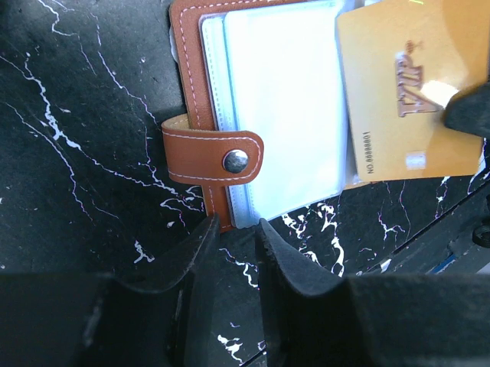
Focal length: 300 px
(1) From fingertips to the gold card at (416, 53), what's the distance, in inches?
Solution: 4.3 inches
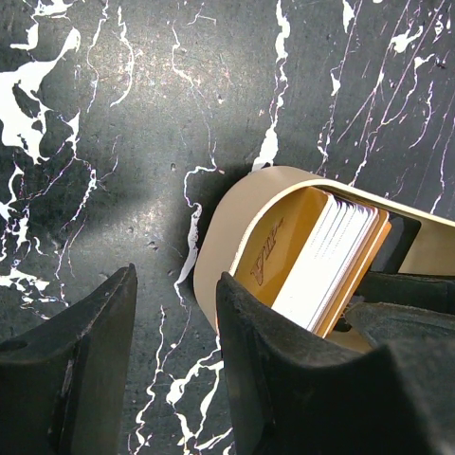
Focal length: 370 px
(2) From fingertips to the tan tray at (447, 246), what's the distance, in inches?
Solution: 8.2 inches
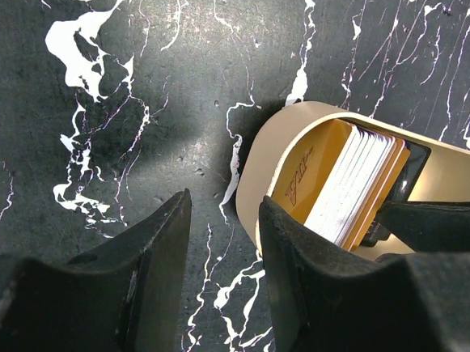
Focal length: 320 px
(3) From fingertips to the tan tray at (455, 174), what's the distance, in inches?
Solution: 8.1 inches
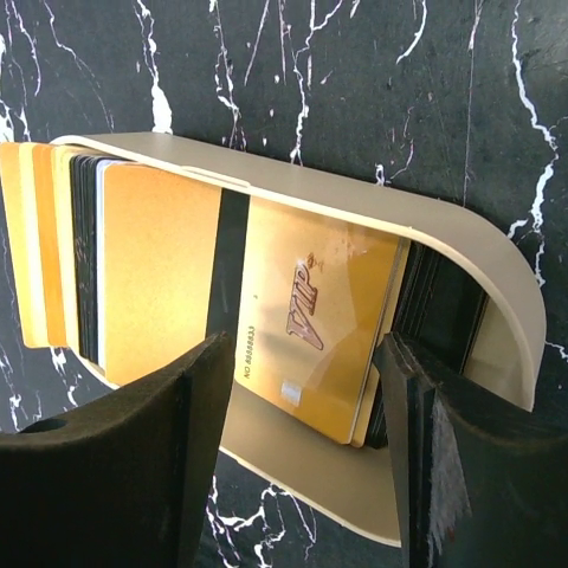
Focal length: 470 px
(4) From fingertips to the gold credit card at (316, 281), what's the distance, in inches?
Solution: 0.8 inches
